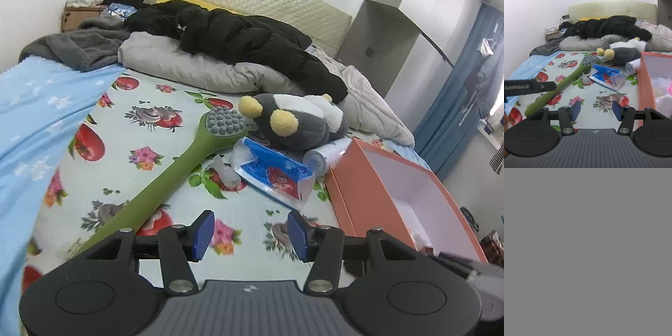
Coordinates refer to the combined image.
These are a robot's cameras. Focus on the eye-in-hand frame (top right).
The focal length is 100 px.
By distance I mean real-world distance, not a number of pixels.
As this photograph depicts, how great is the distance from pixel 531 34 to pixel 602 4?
4.725 feet

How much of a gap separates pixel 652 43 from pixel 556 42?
89.3 cm

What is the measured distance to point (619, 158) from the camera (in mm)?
37

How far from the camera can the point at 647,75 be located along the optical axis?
0.712 ft

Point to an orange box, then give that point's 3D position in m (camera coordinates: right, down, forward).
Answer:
(645, 82), at (0.158, -0.002, 0.232)

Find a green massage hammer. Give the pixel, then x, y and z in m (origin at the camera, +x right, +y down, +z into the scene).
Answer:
(569, 79), at (-0.083, -0.022, 0.420)

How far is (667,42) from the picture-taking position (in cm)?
51.4

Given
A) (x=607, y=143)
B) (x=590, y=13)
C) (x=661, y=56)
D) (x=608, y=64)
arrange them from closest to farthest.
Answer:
(x=607, y=143) < (x=661, y=56) < (x=608, y=64) < (x=590, y=13)

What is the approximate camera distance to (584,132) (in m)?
0.061

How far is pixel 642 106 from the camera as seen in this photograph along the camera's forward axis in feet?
0.767

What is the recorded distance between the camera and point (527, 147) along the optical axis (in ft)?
0.134

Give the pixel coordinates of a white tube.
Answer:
(632, 67)

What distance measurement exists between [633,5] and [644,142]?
2.079 metres

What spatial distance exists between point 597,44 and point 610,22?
0.712 ft

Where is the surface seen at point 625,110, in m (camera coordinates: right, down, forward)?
(0.041, 0.030, 0.099)

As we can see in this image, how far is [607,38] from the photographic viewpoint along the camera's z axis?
0.602 m

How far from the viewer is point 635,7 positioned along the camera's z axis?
122.4 centimetres

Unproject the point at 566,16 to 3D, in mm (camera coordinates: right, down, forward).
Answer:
(-511, -1473, 1704)

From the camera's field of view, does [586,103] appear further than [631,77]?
No

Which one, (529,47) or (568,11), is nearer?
(529,47)
